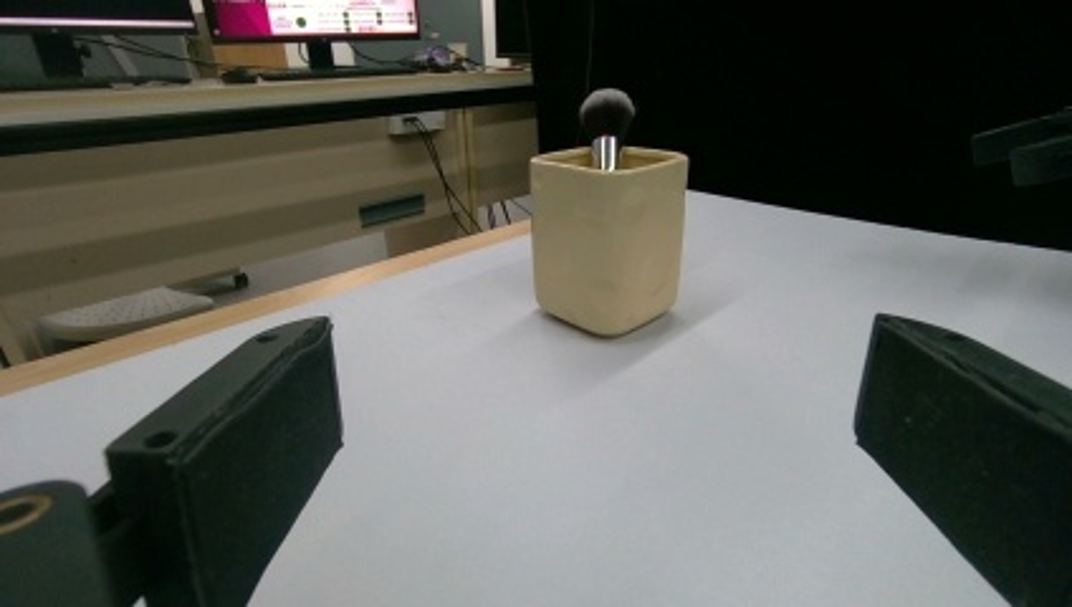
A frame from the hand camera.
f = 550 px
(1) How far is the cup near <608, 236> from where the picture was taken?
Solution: From the lens, the cup near <608, 236> is about 0.325 m away.
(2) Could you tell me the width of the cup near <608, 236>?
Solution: The real width of the cup near <608, 236> is roughly 0.097 m.
